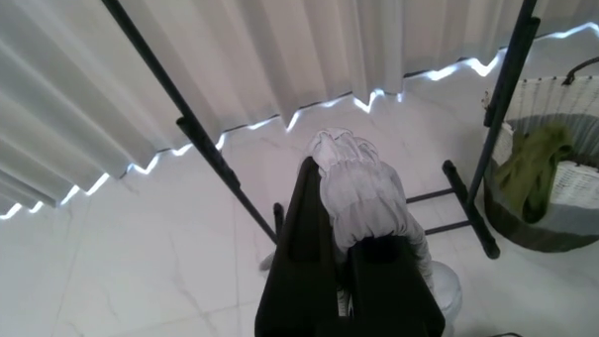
Measured from the camera, point 51,52 is 1.22 meters away.
Point 381,35 lies at roughly 1.35 meters from the camera.
The z-distance from the camera to point 261,39 is 1.30 meters.
Of point 568,62 and point 485,272, the one with the larger depth is point 568,62.
The distance from the camera to point 390,147 is 1.42 meters.
Looking through the camera, point 93,159 is about 1.58 meters away.
The distance separating point 485,272 and point 93,159 is roughly 1.76 meters.
